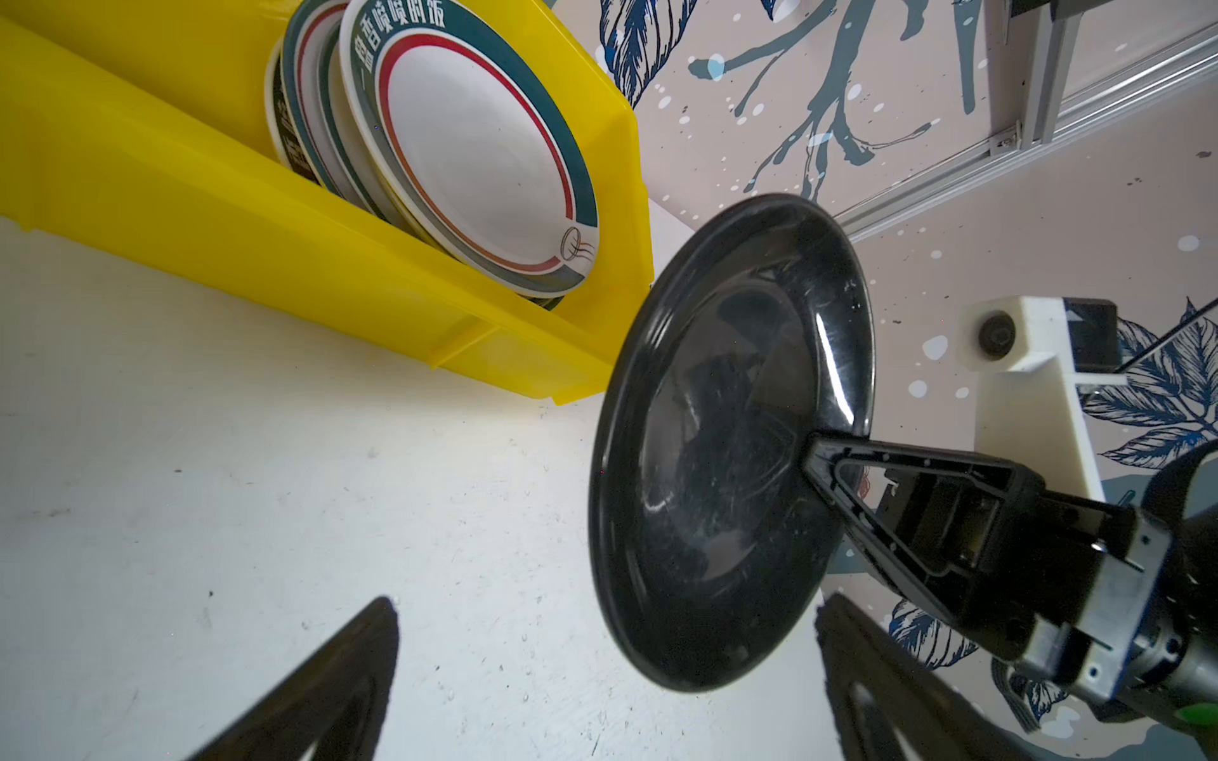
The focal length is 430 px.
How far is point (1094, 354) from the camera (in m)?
0.179
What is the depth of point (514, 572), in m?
0.267
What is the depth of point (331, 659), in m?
0.074
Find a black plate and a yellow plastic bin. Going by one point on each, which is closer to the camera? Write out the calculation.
Black plate: at (746, 363), depth ≈ 16.4 cm
Yellow plastic bin: at (141, 167), depth ≈ 12.9 cm
Compare the depths: 12.9 < 16.4
Answer: yellow plastic bin
